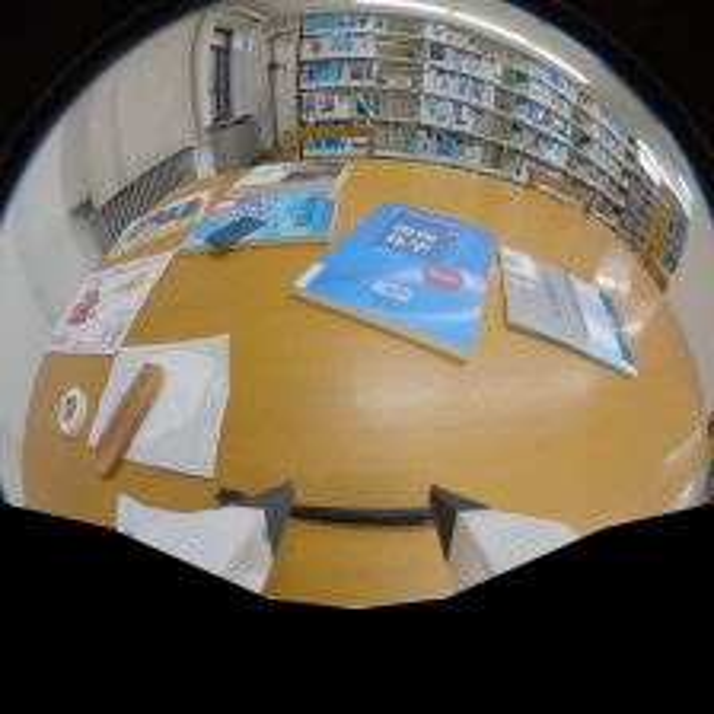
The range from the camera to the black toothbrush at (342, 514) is 17.1 centimeters.
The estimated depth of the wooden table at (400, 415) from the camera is 22.8 centimeters.
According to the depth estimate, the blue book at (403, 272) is 32.2 centimeters from the camera.
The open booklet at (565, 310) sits 30.7 centimeters from the camera.
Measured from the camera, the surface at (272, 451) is 20.7 centimeters away.
